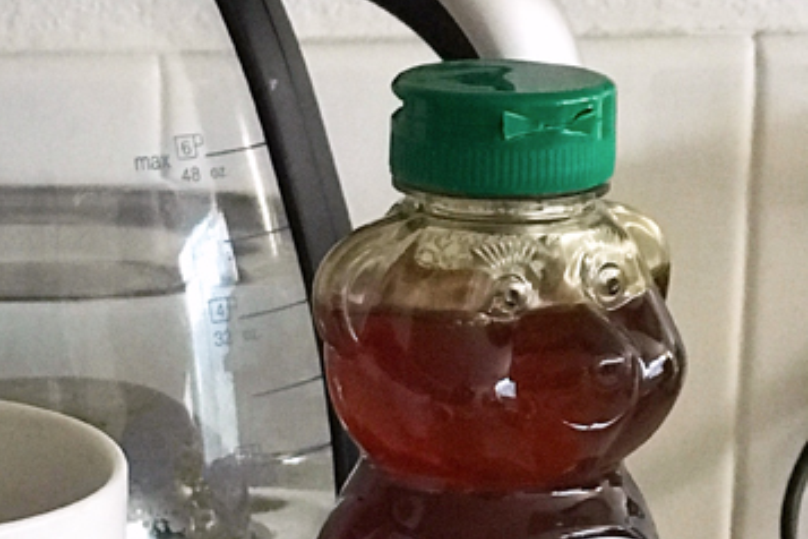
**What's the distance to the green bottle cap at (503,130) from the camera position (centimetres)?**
62.2 centimetres

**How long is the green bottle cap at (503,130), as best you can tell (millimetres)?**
41 millimetres

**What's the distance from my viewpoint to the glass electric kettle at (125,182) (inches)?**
31.2 inches

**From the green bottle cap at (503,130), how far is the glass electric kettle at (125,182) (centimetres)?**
18.1 centimetres

